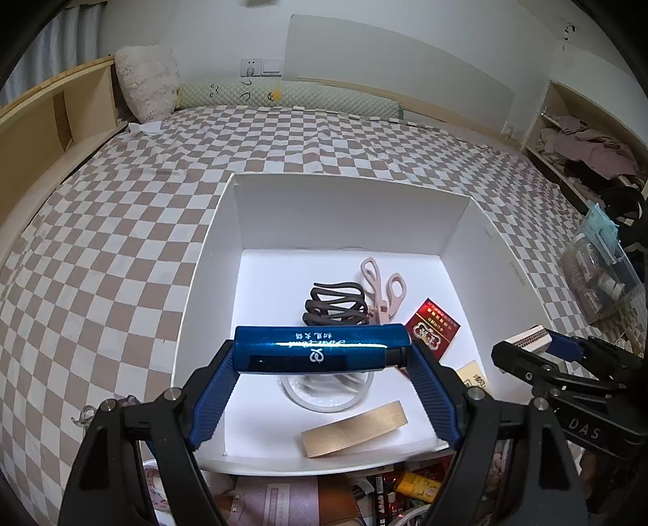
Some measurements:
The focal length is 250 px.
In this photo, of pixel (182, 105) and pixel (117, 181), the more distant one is pixel (182, 105).
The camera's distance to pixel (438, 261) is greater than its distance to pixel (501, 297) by 4.8 in.
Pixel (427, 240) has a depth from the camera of 13.3 in.
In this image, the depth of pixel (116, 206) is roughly 13.1 in.
